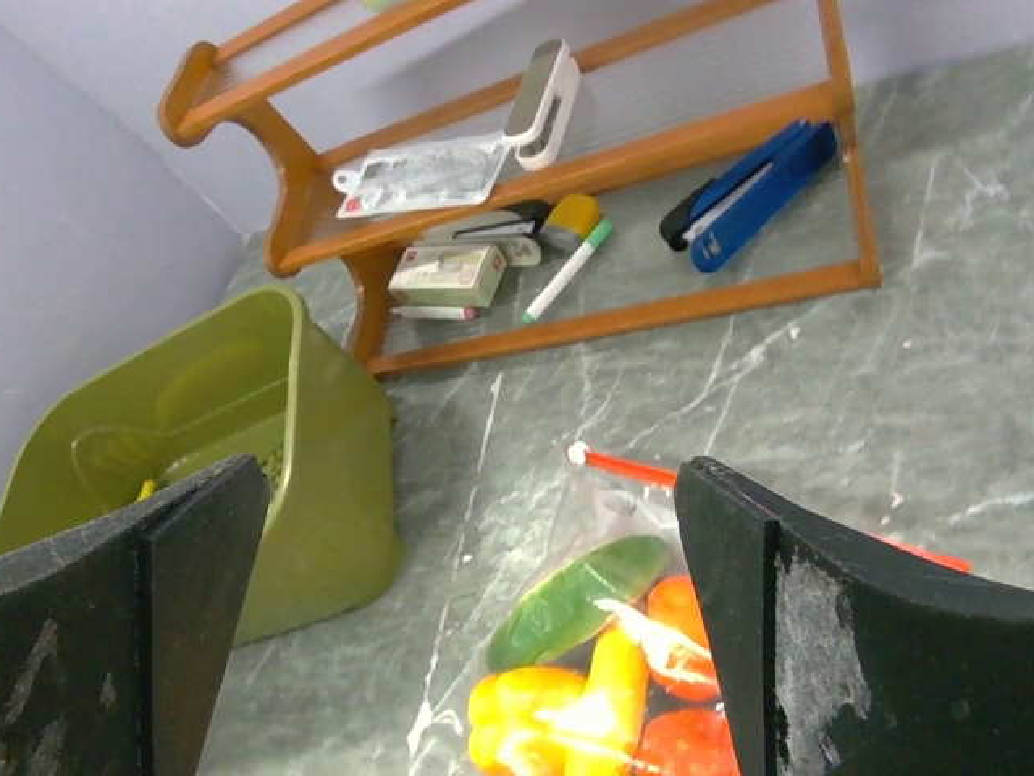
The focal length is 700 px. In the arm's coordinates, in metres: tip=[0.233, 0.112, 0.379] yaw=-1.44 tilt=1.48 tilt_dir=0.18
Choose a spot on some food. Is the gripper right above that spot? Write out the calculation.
Food: at (556, 618)
Where the gripper would land: (783, 722)
Error right in the picture ≈ -0.112 m
Error up in the picture ≈ 0.058 m
Picture right, in the arm's axes = (cos(yaw), sin(yaw)) = (cos(-1.44), sin(-1.44)) = (0.130, -0.991)
Picture up, in the arm's axes = (-sin(yaw), cos(yaw)) = (0.991, 0.130)
Move = error right × picture right + error up × picture up = -0.112 × (0.130, -0.991) + 0.058 × (0.991, 0.130) = (0.043, 0.119) m
Goal = tip + move = (0.233, 0.112) + (0.043, 0.119) = (0.276, 0.231) m
Length of the move = √(0.043² + 0.119²) = 0.127 m
Lined up (within 0.02 m)? 0.127 ≥ 0.02, so no
